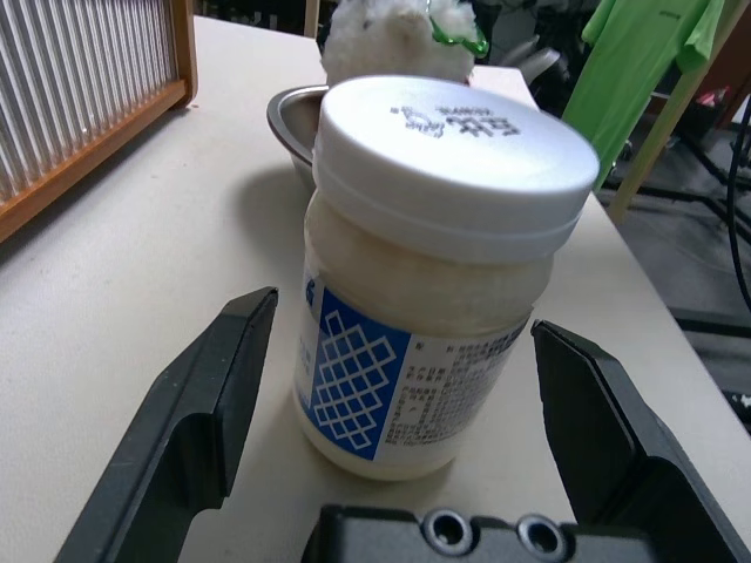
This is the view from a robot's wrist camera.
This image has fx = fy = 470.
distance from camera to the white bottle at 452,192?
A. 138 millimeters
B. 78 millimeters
B
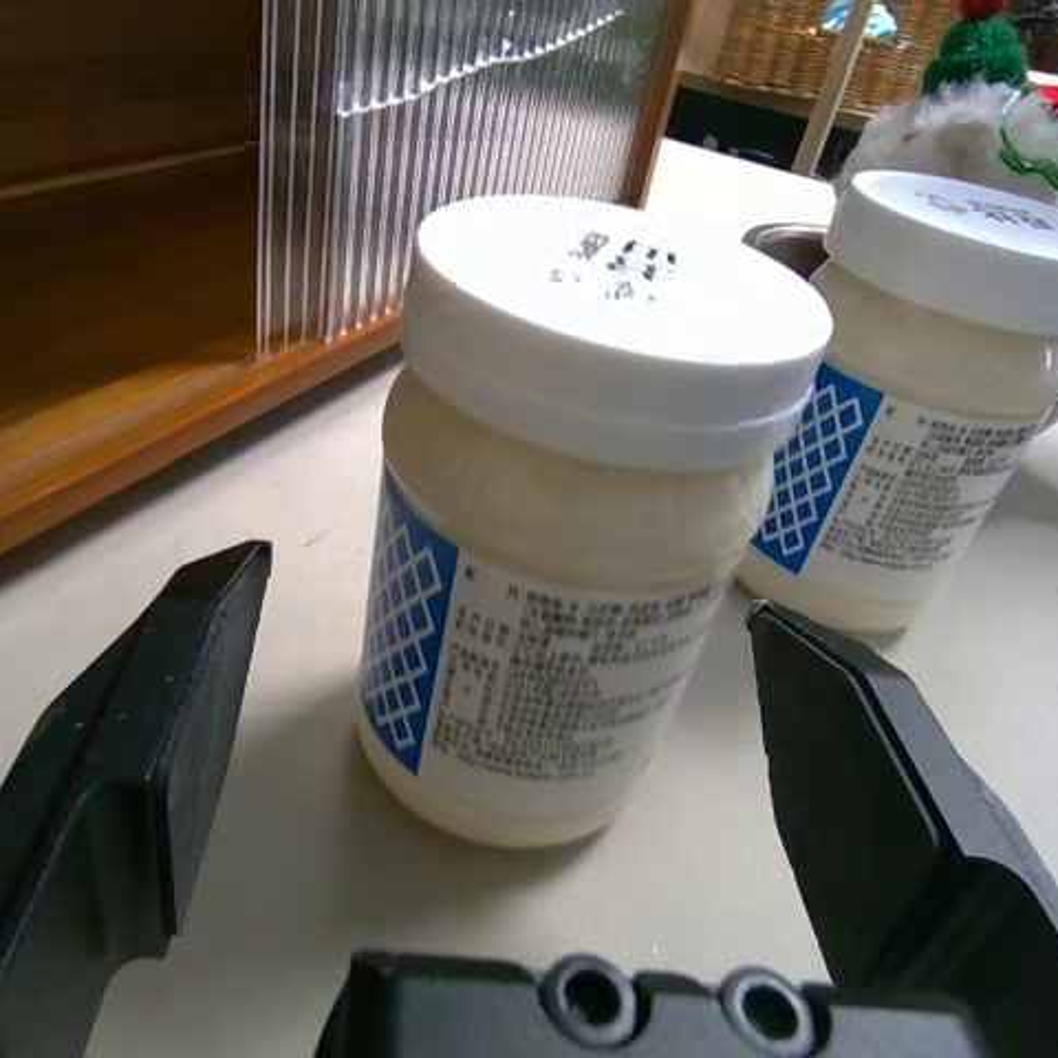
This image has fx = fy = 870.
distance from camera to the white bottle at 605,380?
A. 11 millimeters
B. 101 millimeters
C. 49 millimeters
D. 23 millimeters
B
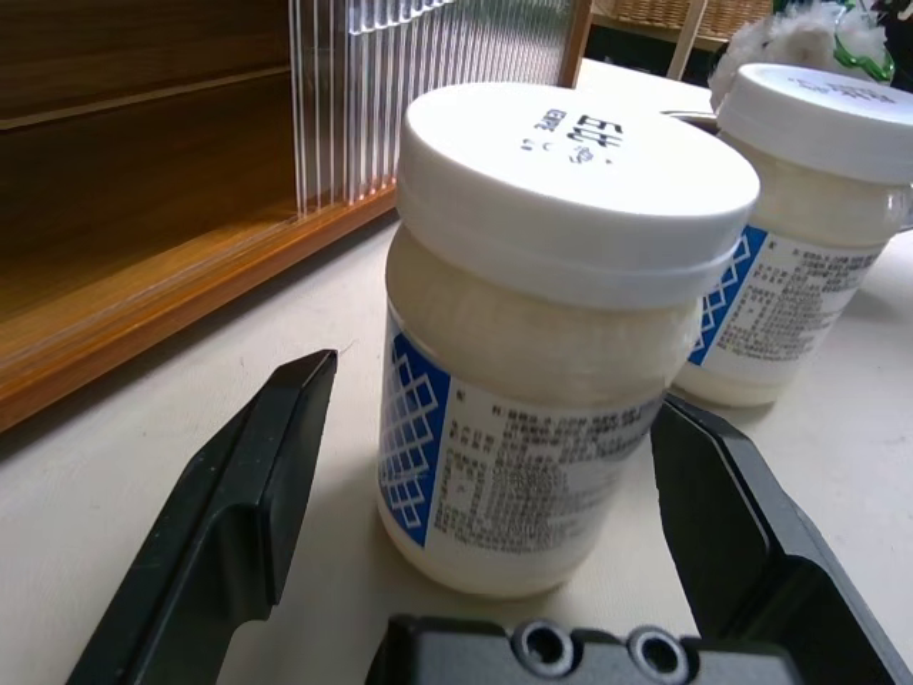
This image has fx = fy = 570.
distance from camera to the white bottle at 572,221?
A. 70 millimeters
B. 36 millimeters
A
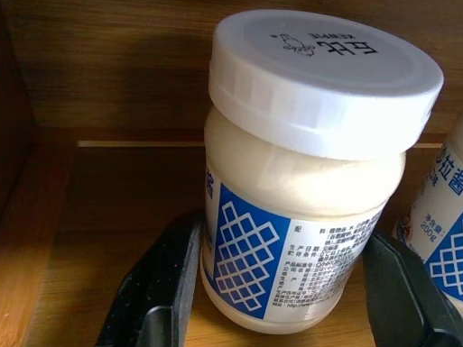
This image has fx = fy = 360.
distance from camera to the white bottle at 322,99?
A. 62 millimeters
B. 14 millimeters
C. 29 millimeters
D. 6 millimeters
A
